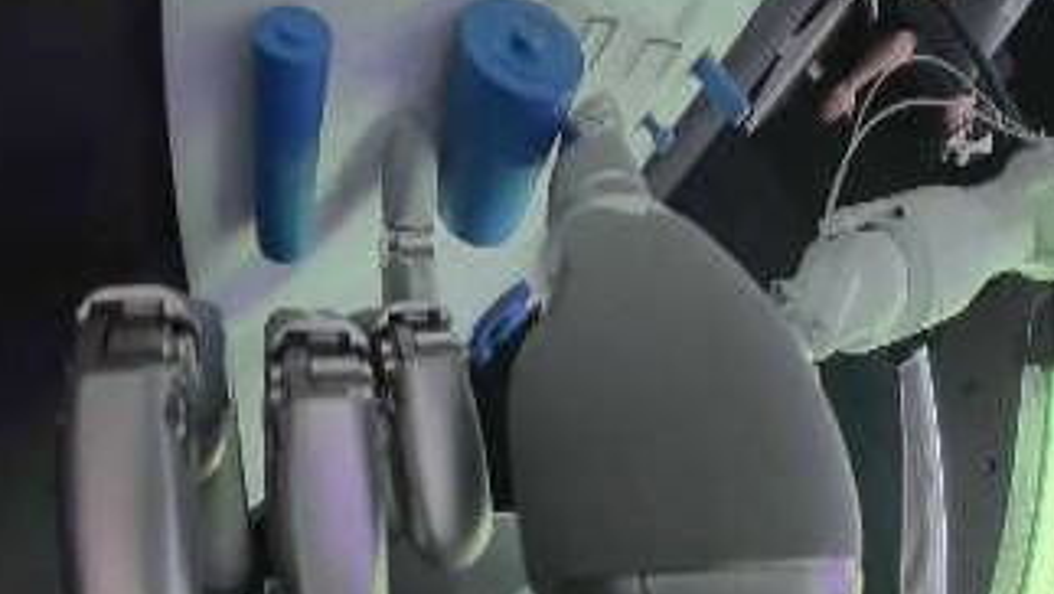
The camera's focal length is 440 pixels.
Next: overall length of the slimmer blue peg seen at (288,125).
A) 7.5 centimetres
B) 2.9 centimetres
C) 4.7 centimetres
C

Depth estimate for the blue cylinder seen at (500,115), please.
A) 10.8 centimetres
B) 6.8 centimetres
A

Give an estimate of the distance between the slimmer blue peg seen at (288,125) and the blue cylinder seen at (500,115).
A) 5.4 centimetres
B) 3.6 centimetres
A

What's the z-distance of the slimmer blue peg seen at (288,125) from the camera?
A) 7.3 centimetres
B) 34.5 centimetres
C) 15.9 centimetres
A

